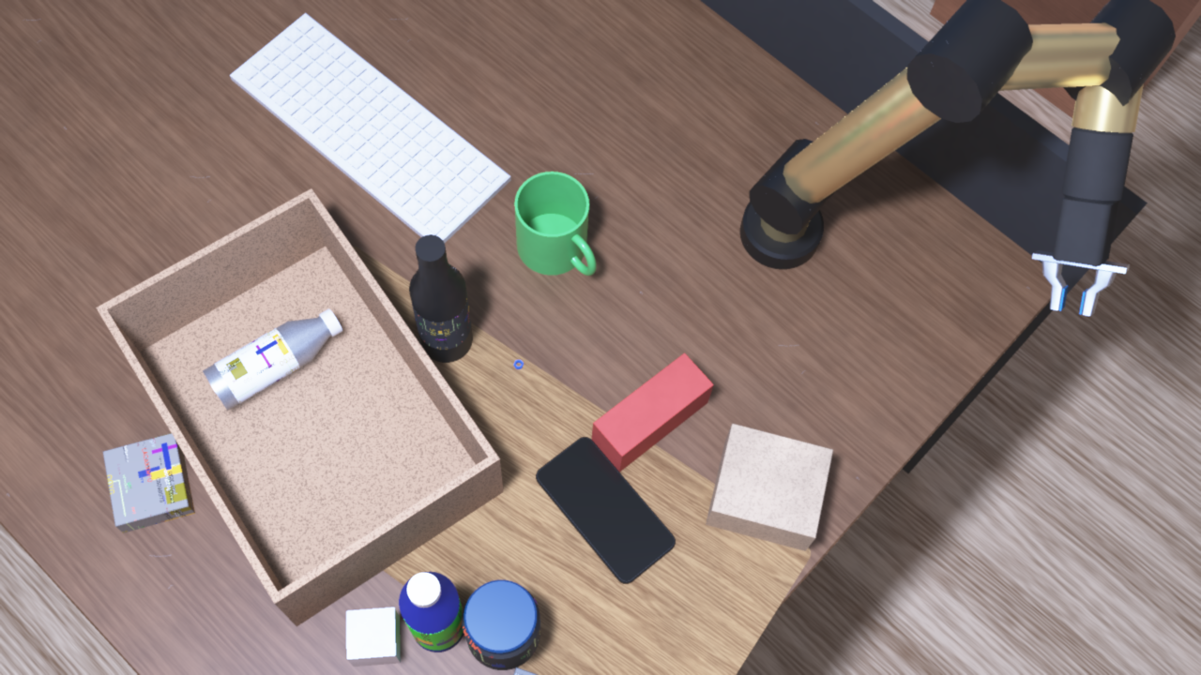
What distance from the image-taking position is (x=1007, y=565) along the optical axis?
2.18 meters

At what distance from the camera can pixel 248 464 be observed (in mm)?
1410

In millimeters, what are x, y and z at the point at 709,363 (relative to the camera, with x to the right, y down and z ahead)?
(127, 30, 1483)

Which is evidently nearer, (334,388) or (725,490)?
(725,490)

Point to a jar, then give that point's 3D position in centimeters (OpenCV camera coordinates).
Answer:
[501, 624], at (-9.7, 28.3, 125.6)

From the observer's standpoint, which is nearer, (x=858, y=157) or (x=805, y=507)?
(x=858, y=157)

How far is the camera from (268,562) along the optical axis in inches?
53.86

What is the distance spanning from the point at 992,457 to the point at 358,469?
4.209 ft

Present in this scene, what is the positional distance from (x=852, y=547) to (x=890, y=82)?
1.17m

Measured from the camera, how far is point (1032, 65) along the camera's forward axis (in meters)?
1.11

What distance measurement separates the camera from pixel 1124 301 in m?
2.39

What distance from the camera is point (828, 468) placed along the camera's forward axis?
1375mm

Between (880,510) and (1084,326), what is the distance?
54.4 cm

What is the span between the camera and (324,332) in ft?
4.71

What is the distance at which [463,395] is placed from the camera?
1.46 metres

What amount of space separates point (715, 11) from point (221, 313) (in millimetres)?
741

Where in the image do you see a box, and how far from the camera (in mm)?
(769, 487), 1364 mm

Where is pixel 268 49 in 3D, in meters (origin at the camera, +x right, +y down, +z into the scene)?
(-0.418, -0.364, 1.610)

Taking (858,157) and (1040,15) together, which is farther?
(1040,15)
